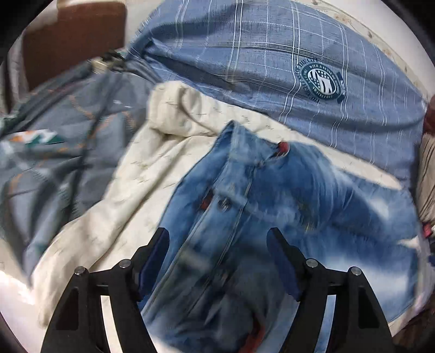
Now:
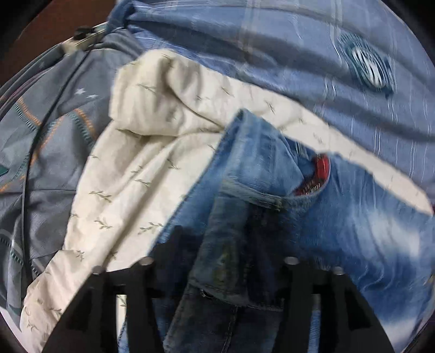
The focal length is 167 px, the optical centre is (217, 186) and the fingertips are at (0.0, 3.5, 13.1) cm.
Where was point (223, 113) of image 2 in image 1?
[216, 123]
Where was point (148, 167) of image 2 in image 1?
[170, 151]
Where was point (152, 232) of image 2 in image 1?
[173, 186]
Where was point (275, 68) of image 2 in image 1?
[250, 92]
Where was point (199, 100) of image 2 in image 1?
[200, 115]
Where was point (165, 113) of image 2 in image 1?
[180, 121]
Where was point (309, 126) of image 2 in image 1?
[275, 131]
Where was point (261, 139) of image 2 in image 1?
[246, 135]
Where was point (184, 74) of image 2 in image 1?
[192, 98]
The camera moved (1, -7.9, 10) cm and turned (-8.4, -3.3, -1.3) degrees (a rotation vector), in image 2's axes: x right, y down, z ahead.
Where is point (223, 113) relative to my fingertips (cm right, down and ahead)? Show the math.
In image 1: (216, 123)
Lens distortion: small
Without the rotation = (216, 123) rotated by (8.4, 3.3, 1.3) degrees = (228, 93)
Shift in y = 93 - 113 = -20 px
Pixels from centre = 93 - 186 = -93 px
Depth = (focal length * move down - pixels from centre * move ahead) / shift = (167 * (-7.9) - (-93) * 10) / (-20) = (-1319.3 - (-930)) / (-20) = -389.3 / (-20) = 19.5 cm
Right of the camera ≈ 0.9 cm
Down from the camera ≈ -9.1 cm
Offset = (right, down, depth) - fingertips = (0.9, -9.1, 19.5) - (0.0, 3.5, 13.1) = (0.9, -12.6, 6.4) cm
Would the fingertips close on that exact spot? no
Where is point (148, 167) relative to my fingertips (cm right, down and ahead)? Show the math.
In image 1: (170, 151)
Lens distortion: small
Without the rotation = (170, 151) rotated by (8.4, 3.3, 1.3) degrees = (180, 124)
Shift in y = 124 - 167 = -43 px
Pixels from centre = 124 - 186 = -62 px
Depth = (focal length * move down - pixels from centre * move ahead) / shift = (167 * (-7.9) - (-62) * 10) / (-43) = (-1319.3 - (-620)) / (-43) = -699.3 / (-43) = 16.3 cm
Right of the camera ≈ -7.2 cm
Down from the camera ≈ -1.9 cm
Offset = (right, down, depth) - fingertips = (-7.2, -1.9, 16.3) - (0.0, 3.5, 13.1) = (-7.2, -5.4, 3.2) cm
Would the fingertips close on that exact spot? no
